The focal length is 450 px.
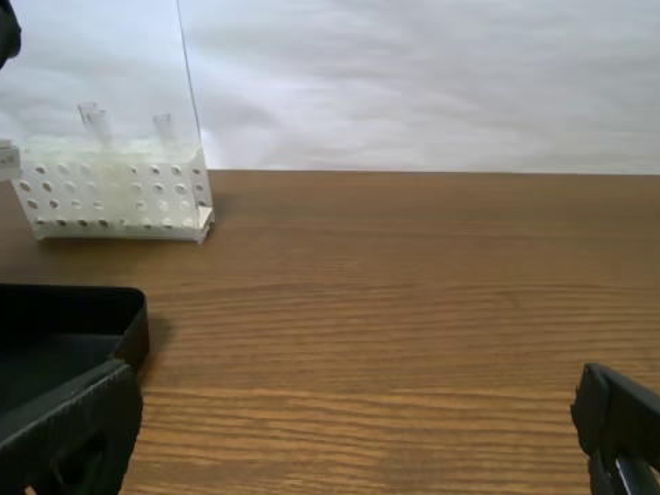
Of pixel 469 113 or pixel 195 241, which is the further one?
pixel 469 113

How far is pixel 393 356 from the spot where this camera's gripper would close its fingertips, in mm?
244

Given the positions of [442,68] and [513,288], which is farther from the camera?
[442,68]

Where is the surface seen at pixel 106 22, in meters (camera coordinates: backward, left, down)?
(-0.546, 0.263, -0.266)

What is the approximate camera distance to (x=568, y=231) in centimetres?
47.9

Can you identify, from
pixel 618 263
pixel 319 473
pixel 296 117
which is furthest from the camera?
pixel 296 117

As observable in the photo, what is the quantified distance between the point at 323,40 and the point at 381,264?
0.957ft

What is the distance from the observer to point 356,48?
0.544 metres

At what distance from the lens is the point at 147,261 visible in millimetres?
448

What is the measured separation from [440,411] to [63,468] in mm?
252

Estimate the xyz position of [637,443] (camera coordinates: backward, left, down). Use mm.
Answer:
(-73, -53, 34)

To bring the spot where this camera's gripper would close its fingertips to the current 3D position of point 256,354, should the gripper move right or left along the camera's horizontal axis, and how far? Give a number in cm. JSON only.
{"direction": "left", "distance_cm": 6.1}

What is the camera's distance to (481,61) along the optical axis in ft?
1.776

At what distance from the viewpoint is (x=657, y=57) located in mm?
522

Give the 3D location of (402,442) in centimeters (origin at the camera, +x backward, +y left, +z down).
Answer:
(-27.2, -4.5, 12.0)

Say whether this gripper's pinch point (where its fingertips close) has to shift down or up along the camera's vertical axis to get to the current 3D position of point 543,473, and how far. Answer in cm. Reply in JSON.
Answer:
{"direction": "down", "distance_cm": 10.2}

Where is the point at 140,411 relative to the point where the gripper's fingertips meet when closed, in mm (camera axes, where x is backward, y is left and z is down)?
(-5, 49, 7)

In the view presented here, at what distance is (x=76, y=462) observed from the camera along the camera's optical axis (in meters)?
0.083

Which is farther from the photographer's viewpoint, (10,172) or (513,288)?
(513,288)

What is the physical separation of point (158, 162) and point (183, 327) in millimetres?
169

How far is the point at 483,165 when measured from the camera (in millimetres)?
617

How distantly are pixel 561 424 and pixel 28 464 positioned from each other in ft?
0.974

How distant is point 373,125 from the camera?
1.958 feet

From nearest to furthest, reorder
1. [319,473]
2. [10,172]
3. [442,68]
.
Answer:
[319,473], [10,172], [442,68]

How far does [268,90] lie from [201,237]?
22.2 centimetres

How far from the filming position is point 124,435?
0.095 m

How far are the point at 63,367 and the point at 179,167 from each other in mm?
201
